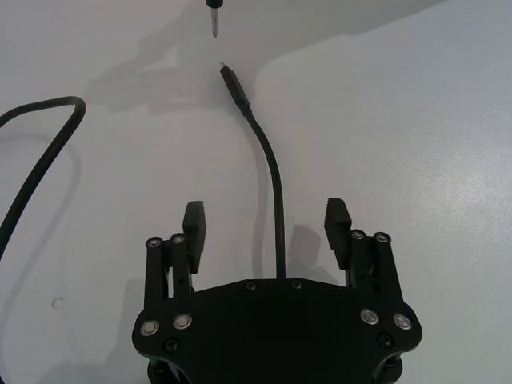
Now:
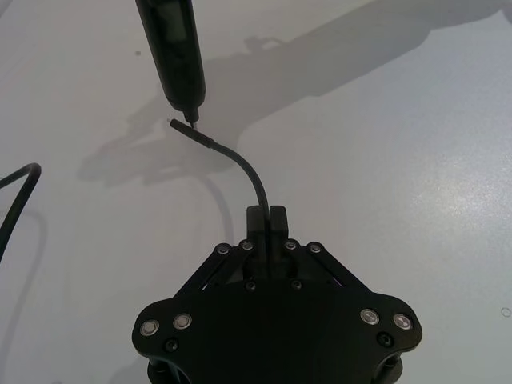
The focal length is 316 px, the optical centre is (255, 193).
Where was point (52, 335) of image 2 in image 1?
[61, 257]
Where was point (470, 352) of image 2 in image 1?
[488, 314]
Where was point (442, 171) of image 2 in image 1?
[479, 133]
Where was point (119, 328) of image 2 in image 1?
[128, 256]
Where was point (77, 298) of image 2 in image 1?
[88, 224]
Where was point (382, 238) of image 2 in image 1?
[407, 194]
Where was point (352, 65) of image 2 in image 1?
[393, 15]
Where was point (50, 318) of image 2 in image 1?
[60, 240]
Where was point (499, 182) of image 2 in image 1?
out of view
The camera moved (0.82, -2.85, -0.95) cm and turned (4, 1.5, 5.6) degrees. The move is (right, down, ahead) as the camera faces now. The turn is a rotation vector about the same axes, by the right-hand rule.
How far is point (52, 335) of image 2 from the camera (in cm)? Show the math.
Match in image 1: (61, 257)
Lens distortion: small
Corrected for the turn = (61, 257) rotated by (-4, -1.5, -5.6) degrees = (54, 301)
Disparity in y = 301 - 335 = -34 px
Pixels from centre = 301 - 193 = 108 px
Depth = (focal length * move down - pixels from centre * move ahead) / disparity = (316 * (-2.85) - 108 * (-0.95)) / (-34) = (-900.6 - (-102.6)) / (-34) = -798 / (-34) = 23.5 cm
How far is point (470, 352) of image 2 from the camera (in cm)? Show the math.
Match in image 1: (488, 314)
Lens distortion: small
Corrected for the turn = (488, 314) rotated by (-4, -1.5, -5.6) degrees = (493, 314)
Disparity in y = 314 - 352 = -38 px
Pixels from centre = 314 - 193 = 121 px
Depth = (focal length * move down - pixels from centre * move ahead) / disparity = (316 * (-2.85) - 121 * (-0.95)) / (-38) = (-900.6 - (-114.95)) / (-38) = -785.65 / (-38) = 20.7 cm
